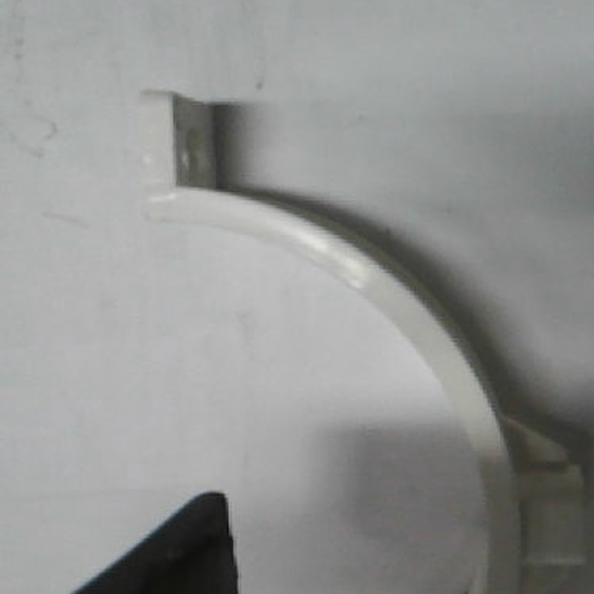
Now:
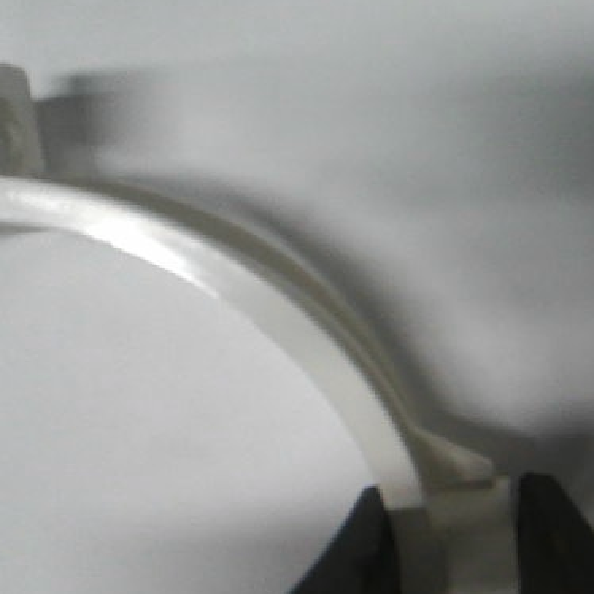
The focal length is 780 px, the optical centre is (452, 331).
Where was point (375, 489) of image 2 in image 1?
on the gripper
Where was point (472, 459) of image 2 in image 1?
moved
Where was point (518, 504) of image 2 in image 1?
on the gripper
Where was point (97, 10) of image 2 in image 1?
out of view
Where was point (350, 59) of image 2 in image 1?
out of view
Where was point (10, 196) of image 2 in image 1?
moved
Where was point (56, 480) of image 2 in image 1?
out of view
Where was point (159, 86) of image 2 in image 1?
out of view
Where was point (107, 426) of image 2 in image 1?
out of view
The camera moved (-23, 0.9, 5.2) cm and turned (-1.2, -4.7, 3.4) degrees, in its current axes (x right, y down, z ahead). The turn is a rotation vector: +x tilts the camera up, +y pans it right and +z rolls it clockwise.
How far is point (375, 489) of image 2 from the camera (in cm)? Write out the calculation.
Match in image 1: it moves with the camera, so can't triangulate
Estimated depth ≈ 11.0 cm
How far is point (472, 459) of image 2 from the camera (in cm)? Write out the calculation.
Match in image 1: it moved, so can't triangulate
Estimated depth ≈ 11.3 cm
